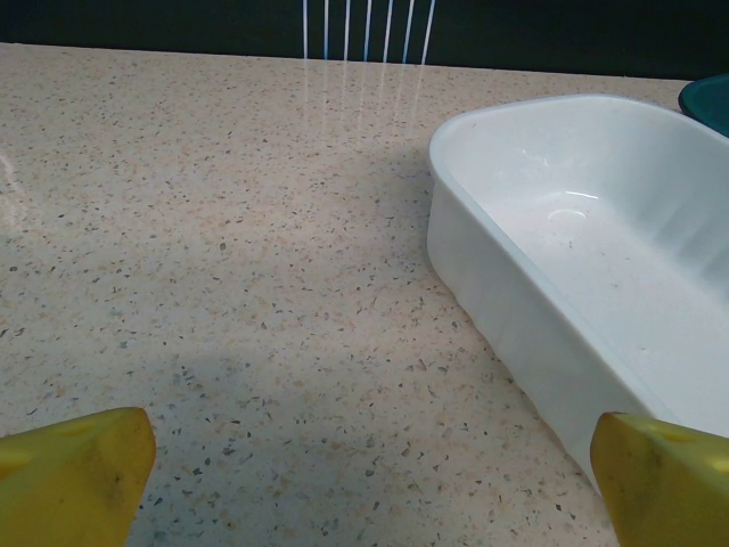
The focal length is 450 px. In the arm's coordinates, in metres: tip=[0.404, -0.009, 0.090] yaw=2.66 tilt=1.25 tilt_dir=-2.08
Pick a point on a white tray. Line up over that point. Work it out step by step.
White tray: pixel (578, 230)
Where the gripper would land: (348, 535)
Gap right in the image ≈ 0.129 m
Gap up in the image ≈ 0.162 m
Image right, in the arm's axes = (cos(yaw), sin(yaw)) = (cos(2.66), sin(2.66)) = (-0.886, 0.463)
Image up, in the arm's axes = (-sin(yaw), cos(yaw)) = (-0.463, -0.886)
Move = gap right · image right + gap up · image up = 0.129 · (-0.886, 0.463) + 0.162 · (-0.463, -0.886) = (-0.189, -0.084) m
Target = tip + move = (0.404, -0.009) + (-0.189, -0.084) = (0.215, -0.093) m
Distance to move = √((-0.189)² + (-0.084)²) = 0.207 m
Lined up already (within 0.02 m)? 0.207 ≥ 0.02, so no
